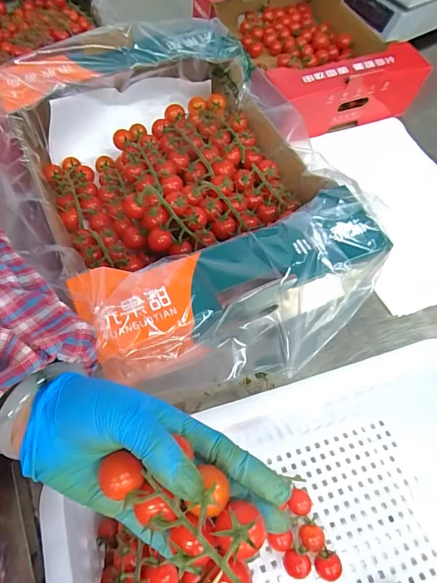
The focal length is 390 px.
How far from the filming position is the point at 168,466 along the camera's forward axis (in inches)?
7.66

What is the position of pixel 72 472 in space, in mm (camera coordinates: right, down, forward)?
(-85, 104, 216)

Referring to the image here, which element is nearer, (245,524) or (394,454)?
(245,524)

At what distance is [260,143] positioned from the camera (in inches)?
19.53

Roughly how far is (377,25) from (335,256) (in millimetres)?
765

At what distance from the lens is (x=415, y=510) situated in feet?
1.496

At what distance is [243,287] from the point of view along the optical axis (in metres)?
0.337

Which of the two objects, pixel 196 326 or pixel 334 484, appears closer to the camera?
pixel 196 326

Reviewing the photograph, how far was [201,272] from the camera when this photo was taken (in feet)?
1.132

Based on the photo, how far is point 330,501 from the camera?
0.454 metres

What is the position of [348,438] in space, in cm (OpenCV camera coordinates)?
(15.1, 17.6, 49.3)

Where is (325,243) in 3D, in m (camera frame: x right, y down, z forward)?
(0.096, -0.045, 0.381)

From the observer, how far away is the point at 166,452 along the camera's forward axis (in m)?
0.197

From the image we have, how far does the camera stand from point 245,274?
1.133 ft

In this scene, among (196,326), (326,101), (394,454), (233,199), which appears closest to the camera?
(196,326)

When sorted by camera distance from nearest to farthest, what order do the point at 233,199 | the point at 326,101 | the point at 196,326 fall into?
the point at 196,326, the point at 233,199, the point at 326,101

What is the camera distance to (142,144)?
47.1 cm

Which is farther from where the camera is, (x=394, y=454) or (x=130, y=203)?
(x=394, y=454)

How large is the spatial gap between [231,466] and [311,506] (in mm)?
257

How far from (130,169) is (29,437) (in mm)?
330

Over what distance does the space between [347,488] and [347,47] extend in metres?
0.827

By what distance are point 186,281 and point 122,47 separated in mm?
320

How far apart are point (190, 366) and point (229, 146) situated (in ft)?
0.914
